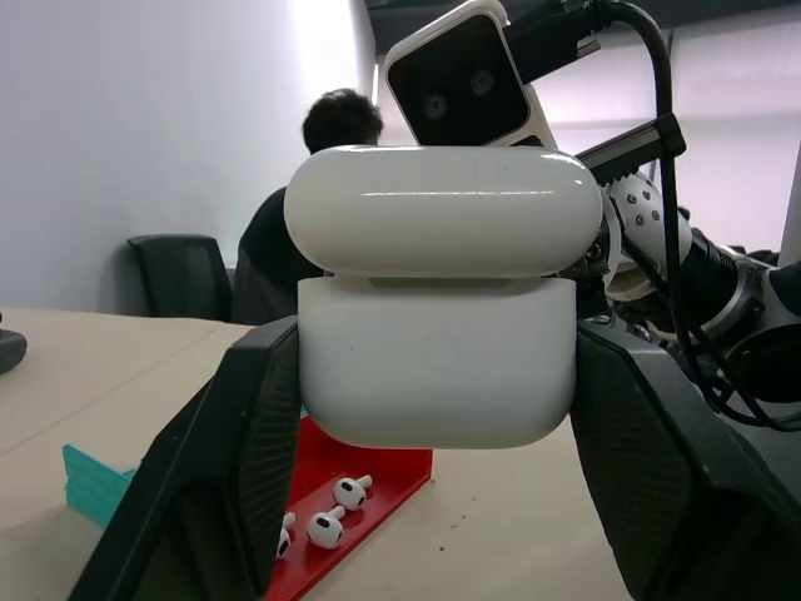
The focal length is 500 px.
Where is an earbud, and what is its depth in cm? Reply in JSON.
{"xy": [348, 491], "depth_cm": 28.6}
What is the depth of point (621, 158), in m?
0.16
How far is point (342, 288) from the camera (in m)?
0.09
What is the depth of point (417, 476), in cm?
32.0
